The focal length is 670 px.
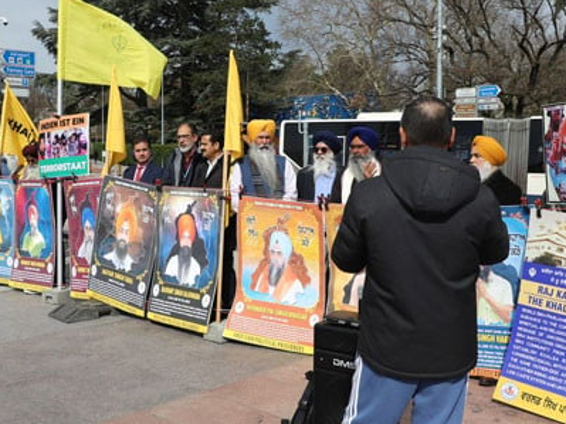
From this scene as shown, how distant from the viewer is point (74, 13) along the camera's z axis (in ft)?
24.3

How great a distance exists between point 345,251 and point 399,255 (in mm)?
236

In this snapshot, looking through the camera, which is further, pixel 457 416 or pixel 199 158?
pixel 199 158

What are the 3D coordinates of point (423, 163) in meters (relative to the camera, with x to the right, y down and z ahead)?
(0.53, -0.18, 2.58)

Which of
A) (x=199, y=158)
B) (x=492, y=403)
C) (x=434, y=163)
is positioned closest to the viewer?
(x=434, y=163)

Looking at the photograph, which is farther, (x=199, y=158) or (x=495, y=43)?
(x=495, y=43)

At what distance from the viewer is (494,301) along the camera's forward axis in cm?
500

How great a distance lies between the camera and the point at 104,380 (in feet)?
16.6

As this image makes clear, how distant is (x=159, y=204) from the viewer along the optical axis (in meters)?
6.67

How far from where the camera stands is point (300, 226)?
5785mm

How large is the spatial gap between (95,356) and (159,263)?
4.15 feet

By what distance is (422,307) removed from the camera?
2.56m

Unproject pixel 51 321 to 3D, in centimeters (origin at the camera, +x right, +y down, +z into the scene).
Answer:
(-239, 113, 688)

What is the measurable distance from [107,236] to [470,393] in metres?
4.06

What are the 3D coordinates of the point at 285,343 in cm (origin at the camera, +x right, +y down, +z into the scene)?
(2, 113, 576)

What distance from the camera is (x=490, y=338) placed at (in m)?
4.98

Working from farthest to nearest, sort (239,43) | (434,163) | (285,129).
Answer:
(239,43)
(285,129)
(434,163)

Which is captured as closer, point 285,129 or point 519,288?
point 519,288

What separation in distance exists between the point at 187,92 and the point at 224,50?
12.4ft

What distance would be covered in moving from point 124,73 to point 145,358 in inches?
141

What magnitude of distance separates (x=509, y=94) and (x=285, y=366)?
2769 cm

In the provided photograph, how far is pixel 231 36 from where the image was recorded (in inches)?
1609

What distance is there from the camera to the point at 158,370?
17.5 ft
